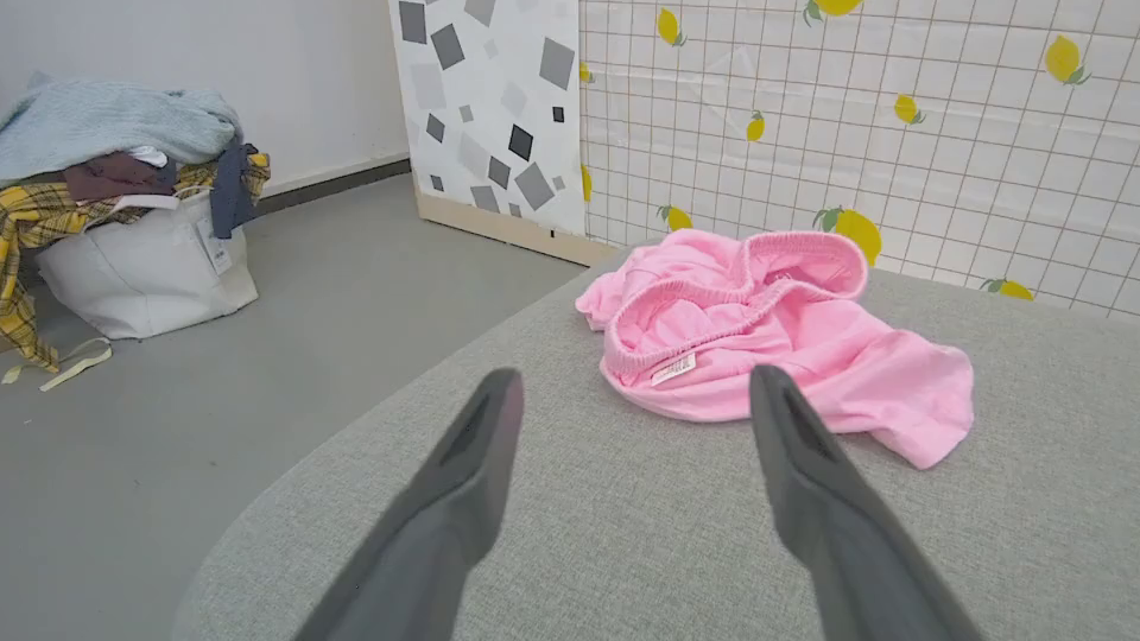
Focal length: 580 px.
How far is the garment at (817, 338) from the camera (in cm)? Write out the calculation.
True size ≈ 25.0 cm
Opposite edges: (583, 292), (973, 370)
Size in pixels = sqrt((973 - 583)^2 + (370 - 292)^2) = 398 px
Distance = focal length * true size / size in pixels = 580 * 25.0 / 398 = 36.4 cm
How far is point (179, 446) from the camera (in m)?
0.868
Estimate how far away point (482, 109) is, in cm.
128.1
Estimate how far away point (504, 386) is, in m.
0.103
